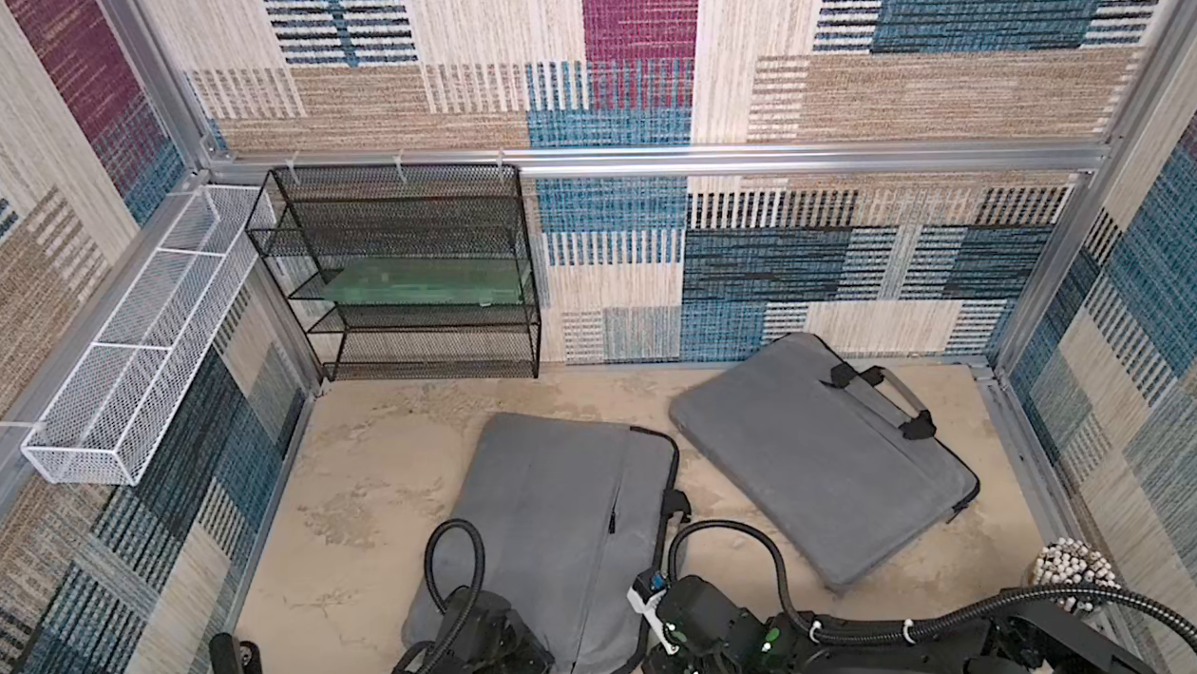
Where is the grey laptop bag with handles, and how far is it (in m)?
(849, 479), 1.036 m
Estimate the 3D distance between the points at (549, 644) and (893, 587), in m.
0.468
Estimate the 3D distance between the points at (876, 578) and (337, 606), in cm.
72.8
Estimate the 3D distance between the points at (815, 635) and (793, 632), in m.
0.038
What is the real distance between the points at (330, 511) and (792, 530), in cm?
67.0
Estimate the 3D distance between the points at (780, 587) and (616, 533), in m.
0.314
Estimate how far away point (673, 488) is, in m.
1.055
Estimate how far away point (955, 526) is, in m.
1.034
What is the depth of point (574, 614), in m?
0.915
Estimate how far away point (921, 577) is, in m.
0.985
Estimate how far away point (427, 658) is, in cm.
69.4
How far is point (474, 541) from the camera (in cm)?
72.6
